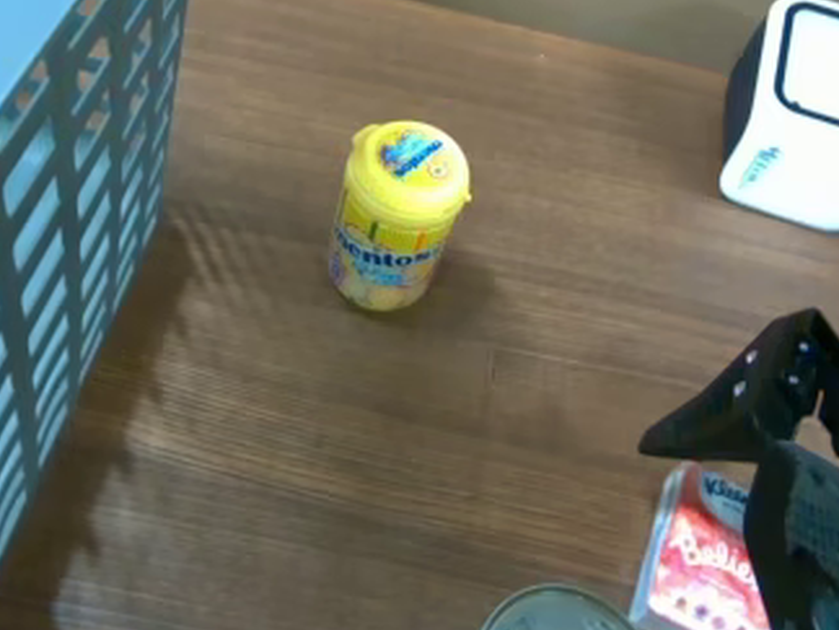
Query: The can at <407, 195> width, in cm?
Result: 5.2 cm
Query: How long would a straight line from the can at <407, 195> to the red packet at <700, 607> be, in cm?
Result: 20.4 cm
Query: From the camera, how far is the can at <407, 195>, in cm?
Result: 37.2 cm
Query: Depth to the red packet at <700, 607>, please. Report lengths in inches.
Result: 13.1 in
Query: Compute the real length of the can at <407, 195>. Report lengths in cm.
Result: 9.6 cm
